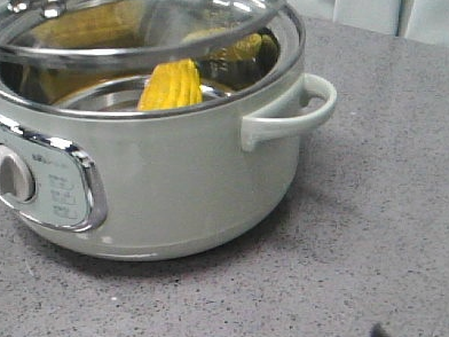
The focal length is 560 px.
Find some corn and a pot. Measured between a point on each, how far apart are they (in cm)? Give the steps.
Corn: pixel (173, 84), depth ≈ 44.1 cm
Pot: pixel (112, 179), depth ≈ 34.7 cm
Gap in the image plane ≈ 9.1 cm
Depth gap = 44.1 - 34.7 = 9.4 cm
Total distance = sqrt(gap in the image plane^2 + depth gap^2) = sqrt(9.1^2 + 9.4^2) = 13.1 cm
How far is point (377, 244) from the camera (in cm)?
43.1
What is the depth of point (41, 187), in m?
0.361
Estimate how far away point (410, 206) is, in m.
0.462
